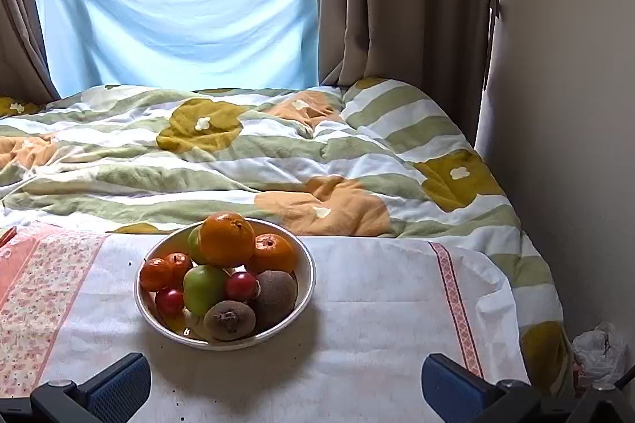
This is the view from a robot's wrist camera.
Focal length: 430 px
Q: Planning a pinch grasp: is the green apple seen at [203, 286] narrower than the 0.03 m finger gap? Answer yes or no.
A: no
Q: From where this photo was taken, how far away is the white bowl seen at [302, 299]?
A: roughly 44.5 cm
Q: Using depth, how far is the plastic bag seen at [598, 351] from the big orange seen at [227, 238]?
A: roughly 78.5 cm
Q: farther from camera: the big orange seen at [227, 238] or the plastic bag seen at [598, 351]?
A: the plastic bag
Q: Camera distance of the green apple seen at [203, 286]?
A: roughly 42.2 cm
